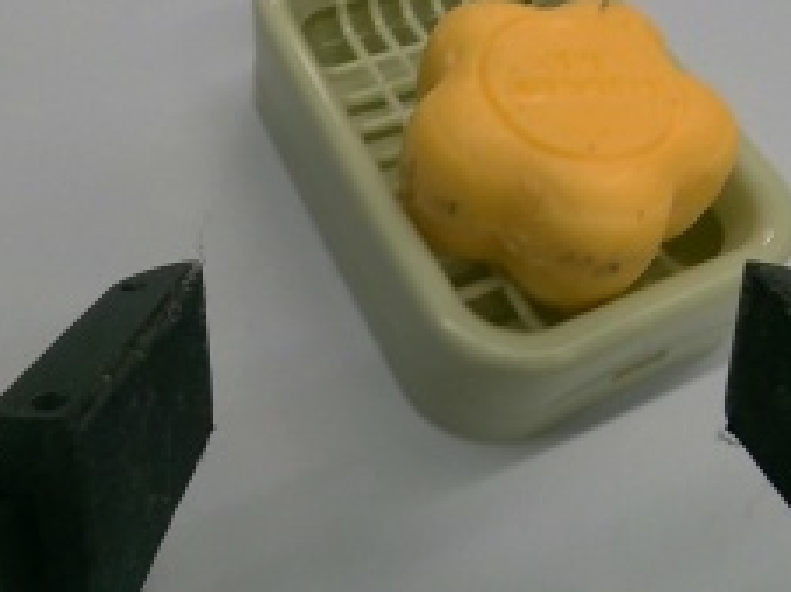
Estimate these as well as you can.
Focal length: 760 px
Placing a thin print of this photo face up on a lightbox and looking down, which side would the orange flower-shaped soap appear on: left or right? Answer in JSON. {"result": "right"}
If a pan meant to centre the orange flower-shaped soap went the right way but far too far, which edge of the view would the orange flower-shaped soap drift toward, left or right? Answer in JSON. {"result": "left"}
